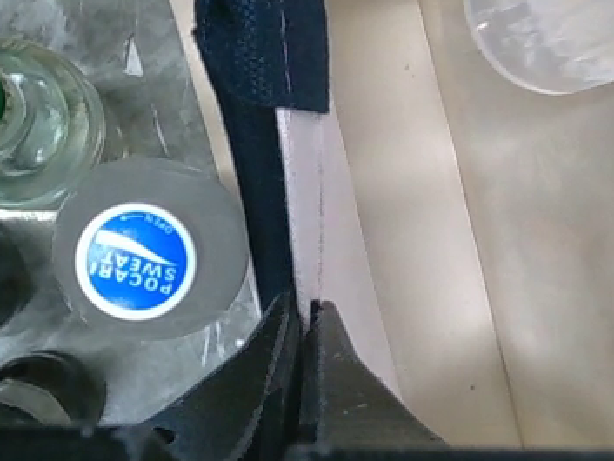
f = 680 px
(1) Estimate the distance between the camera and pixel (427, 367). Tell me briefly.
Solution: Approximately 399 millimetres.
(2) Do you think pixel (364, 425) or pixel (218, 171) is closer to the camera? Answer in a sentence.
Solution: Pixel (364, 425) sits closer.
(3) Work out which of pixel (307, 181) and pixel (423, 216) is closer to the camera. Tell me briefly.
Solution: Pixel (307, 181), it seems.
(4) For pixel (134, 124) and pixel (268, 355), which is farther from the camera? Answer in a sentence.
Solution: Pixel (134, 124), it's more distant.
